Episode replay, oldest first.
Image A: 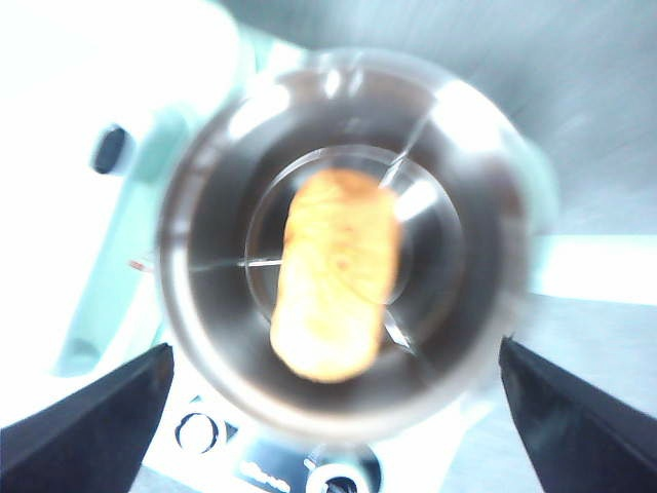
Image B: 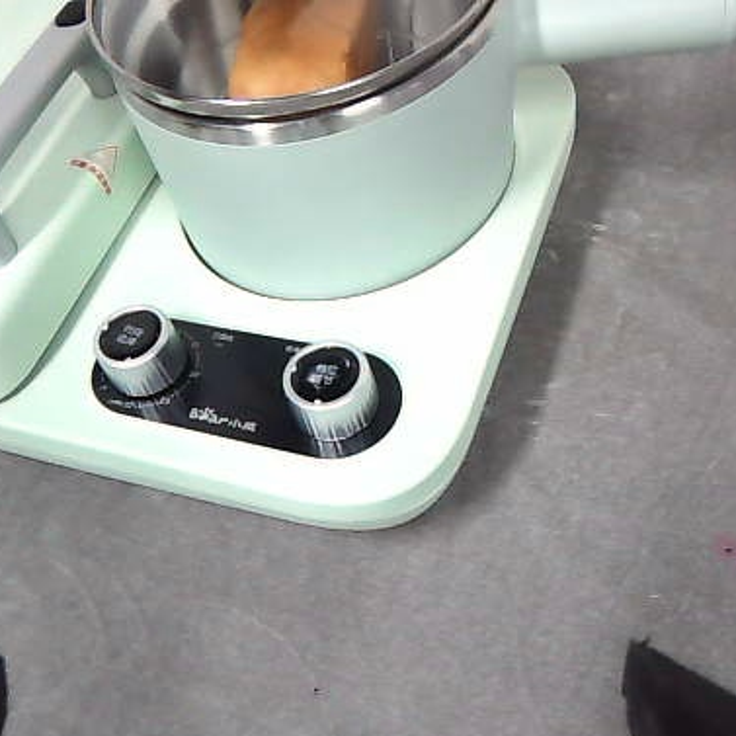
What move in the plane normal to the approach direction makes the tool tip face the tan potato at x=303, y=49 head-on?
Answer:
0.4cm to the left, 9.7cm up
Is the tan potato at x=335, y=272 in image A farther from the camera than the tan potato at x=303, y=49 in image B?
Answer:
no
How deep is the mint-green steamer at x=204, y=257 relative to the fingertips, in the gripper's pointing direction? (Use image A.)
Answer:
8.6cm
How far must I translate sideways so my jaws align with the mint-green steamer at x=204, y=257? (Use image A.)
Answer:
6.0cm to the left
